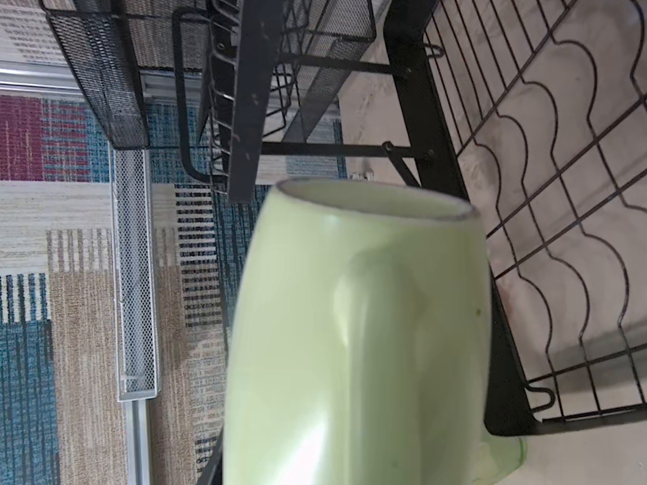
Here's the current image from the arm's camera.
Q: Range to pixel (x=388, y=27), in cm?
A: about 46.5 cm
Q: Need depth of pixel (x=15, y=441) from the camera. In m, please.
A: about 0.676 m
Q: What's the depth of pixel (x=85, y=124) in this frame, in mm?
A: about 792 mm
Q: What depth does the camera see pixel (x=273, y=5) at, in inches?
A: about 7.9 in
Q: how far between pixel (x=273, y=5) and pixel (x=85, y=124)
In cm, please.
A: about 70.6 cm
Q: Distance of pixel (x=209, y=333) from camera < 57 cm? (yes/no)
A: no
